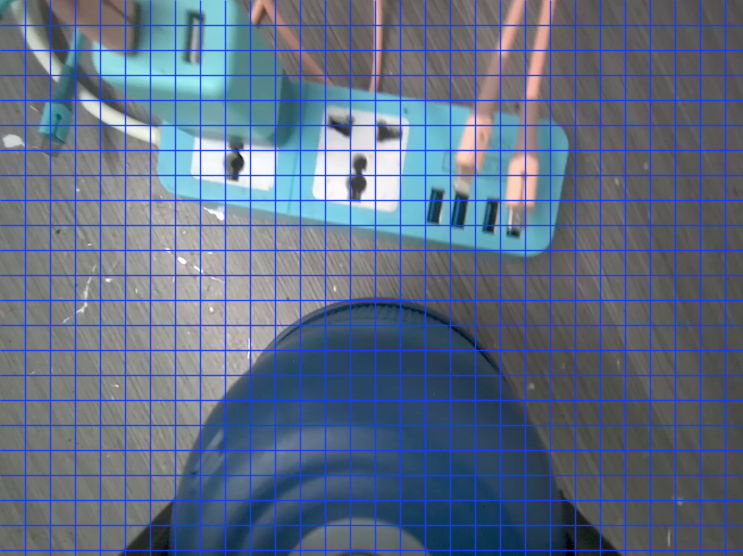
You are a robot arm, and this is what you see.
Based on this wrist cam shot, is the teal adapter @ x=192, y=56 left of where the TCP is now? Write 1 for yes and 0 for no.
1

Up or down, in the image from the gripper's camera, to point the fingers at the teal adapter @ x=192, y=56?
up

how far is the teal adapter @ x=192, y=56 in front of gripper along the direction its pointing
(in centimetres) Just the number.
5.0

